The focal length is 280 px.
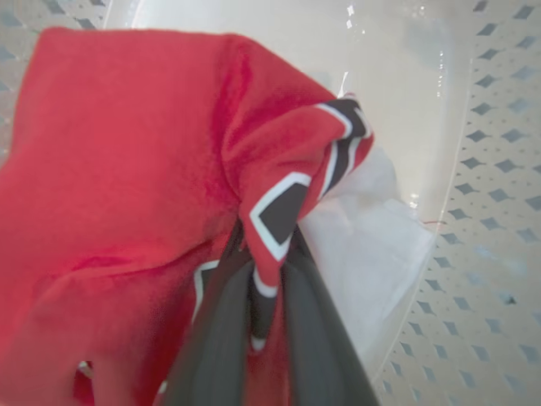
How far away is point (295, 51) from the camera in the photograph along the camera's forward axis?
0.146 m

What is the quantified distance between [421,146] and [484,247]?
0.192ft

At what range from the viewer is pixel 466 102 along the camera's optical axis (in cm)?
12.2

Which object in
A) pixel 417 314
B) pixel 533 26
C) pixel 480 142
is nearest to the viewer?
pixel 533 26

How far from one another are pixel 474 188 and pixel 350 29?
3.98 inches

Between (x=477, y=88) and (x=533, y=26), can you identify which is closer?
(x=533, y=26)

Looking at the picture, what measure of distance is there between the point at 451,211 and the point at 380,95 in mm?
70

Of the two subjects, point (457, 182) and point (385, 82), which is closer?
point (457, 182)

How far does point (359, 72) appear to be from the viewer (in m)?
0.147

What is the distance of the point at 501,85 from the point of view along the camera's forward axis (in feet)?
0.345

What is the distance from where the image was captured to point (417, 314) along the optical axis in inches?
5.29

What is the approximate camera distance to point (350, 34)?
0.469 ft

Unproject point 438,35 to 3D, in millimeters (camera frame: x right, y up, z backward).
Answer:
(83, 83, -129)

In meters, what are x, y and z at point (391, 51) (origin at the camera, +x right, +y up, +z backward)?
(0.065, 0.081, -0.142)

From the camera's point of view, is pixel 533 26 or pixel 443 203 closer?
pixel 533 26

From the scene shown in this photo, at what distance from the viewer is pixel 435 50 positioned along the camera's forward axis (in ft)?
0.433

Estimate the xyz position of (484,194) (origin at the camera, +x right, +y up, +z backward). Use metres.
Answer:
(0.089, 0.004, -0.111)

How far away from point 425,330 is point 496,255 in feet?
0.160

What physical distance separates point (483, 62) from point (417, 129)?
0.040 metres

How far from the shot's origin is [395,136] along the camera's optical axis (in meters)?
0.148

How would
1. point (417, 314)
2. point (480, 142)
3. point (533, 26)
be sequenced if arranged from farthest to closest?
1. point (417, 314)
2. point (480, 142)
3. point (533, 26)

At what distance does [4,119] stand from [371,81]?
174 millimetres

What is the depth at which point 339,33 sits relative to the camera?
14.3 centimetres
